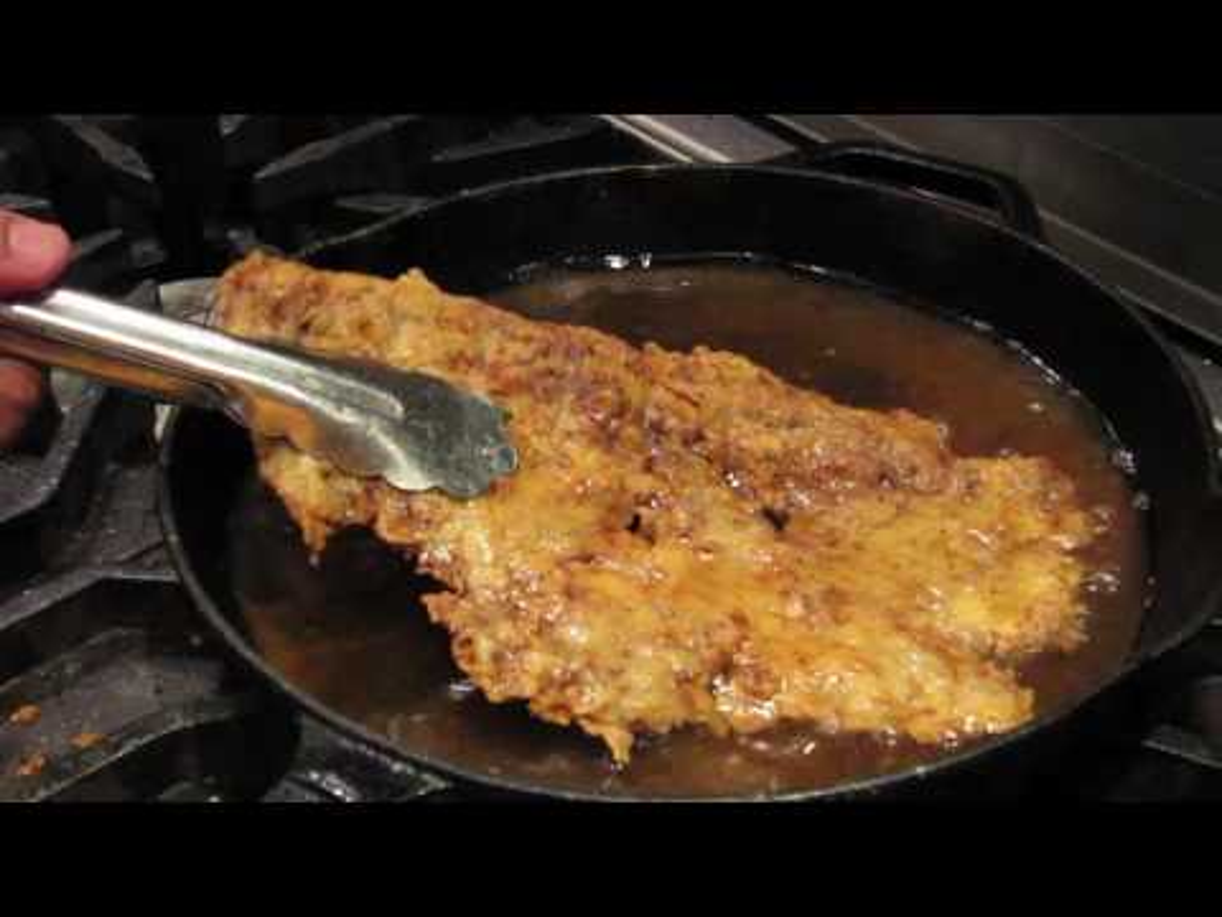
the golden brown crust depth estimate: 64.7 cm
farther from viewpoint the spot at pixel (309,582) vs the skillet handle at (927,179): the skillet handle at (927,179)
the spot at pixel (759,694) depth value: 61.0 cm
depth at the spot at pixel (841,334): 74.2 cm
the spot at pixel (632,497) range from camera: 65.5 cm
measured distance the skillet handle at (927,179) to the golden brown crust at (693,531): 17.5 cm
